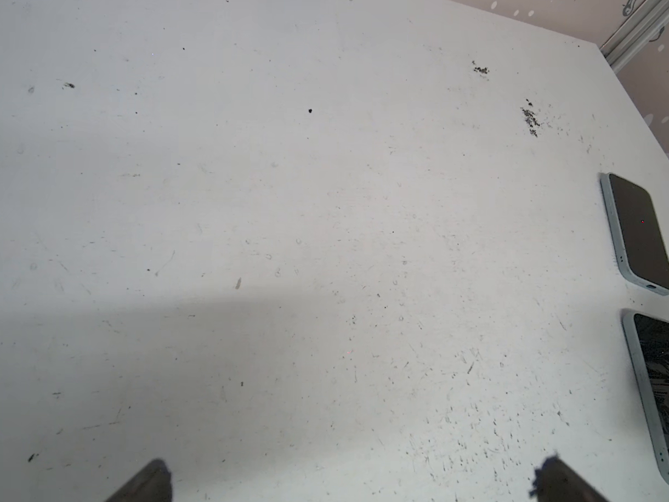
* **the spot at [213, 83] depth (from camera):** 13.3 inches
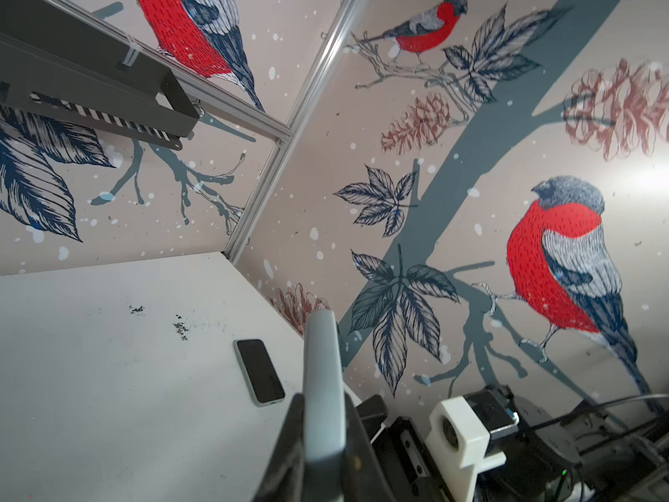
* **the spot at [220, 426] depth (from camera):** 18.9 inches
